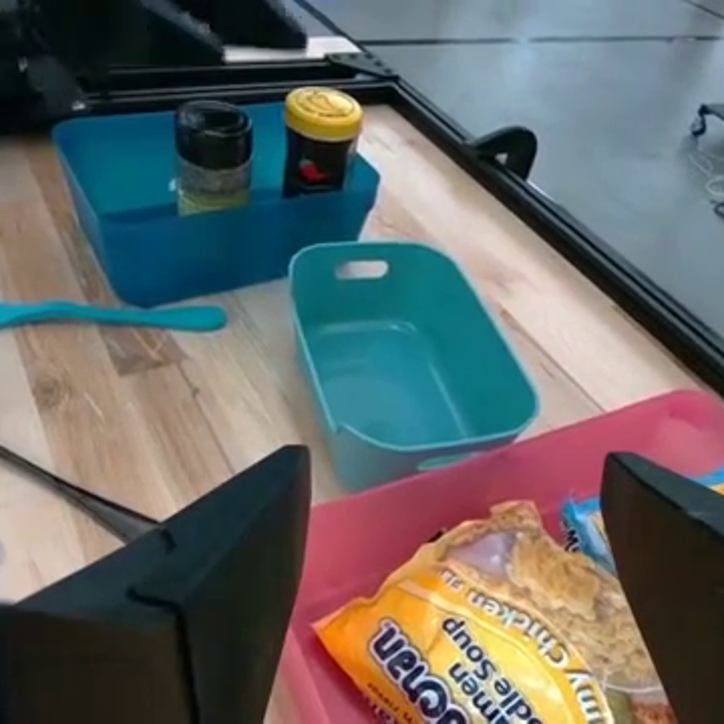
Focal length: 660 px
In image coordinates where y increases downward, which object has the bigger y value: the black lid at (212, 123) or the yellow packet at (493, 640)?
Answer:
the yellow packet
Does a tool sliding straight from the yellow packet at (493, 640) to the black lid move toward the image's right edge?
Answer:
no
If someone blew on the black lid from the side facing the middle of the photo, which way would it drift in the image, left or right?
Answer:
left
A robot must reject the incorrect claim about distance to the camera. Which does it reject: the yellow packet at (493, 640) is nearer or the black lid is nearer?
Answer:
the black lid is nearer
